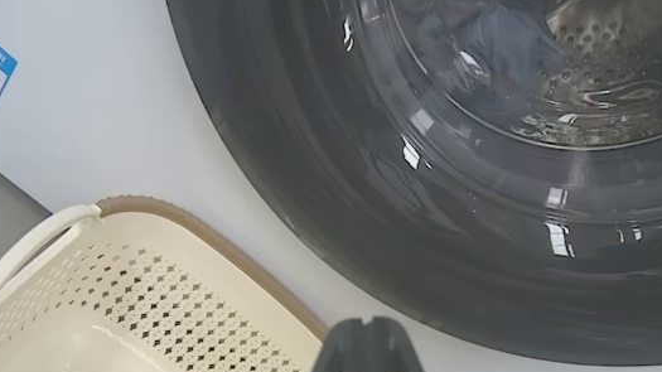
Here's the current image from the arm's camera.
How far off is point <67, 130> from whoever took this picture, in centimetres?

47.5cm

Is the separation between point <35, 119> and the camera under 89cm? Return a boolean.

true

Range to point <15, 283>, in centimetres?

38.2cm

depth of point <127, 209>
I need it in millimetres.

448mm

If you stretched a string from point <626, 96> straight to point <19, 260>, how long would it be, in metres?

0.368m

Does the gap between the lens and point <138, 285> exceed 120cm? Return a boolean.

false

